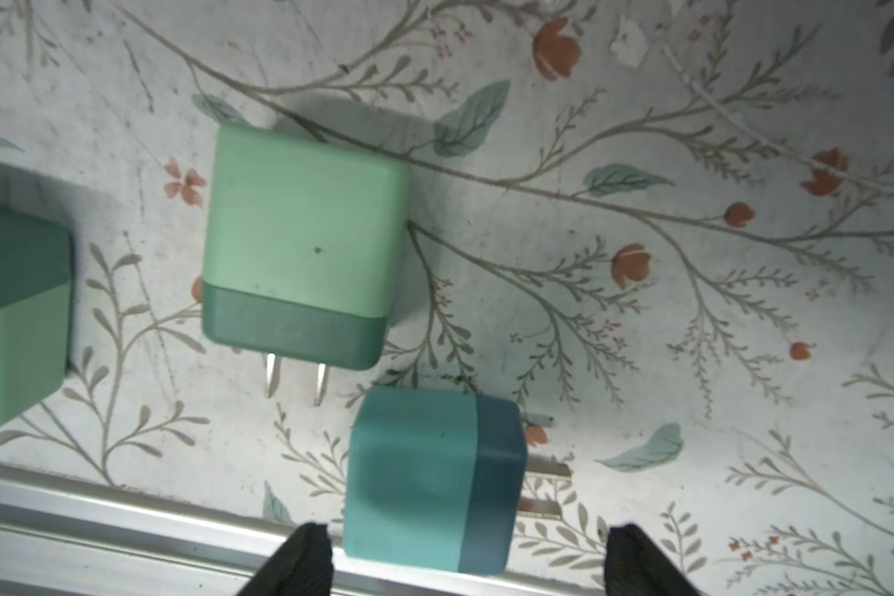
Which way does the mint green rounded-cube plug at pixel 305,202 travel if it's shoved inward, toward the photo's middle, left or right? right
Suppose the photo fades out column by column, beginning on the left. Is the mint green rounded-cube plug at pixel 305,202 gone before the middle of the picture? yes
